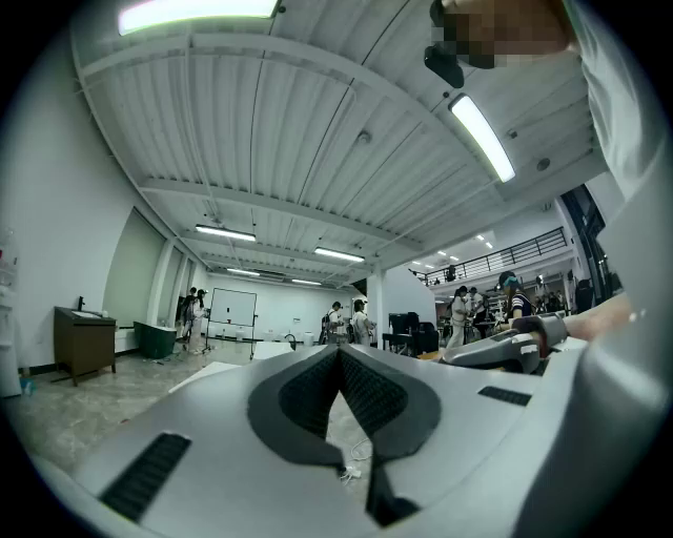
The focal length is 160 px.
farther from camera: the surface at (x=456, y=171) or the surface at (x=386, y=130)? Looks like the surface at (x=456, y=171).
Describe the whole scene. A fisheye view looks past a gripper with dark, textured jaws into a large white room with a ribbed, beamed ceiling and bright rectangular lights. Several people stand in the background, with a whiteboard on a stand, a brown cabinet and a dark green tub towards the left. On the right, a person in a cap is near the camera's side of the room, and a railing runs along an upper level.
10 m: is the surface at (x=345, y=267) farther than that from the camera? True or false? False
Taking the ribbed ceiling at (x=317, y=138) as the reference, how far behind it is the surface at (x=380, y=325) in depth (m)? Something like 3.05 m.
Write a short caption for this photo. Gripper's view of a busy white workshop
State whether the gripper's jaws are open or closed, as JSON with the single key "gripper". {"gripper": "closed"}
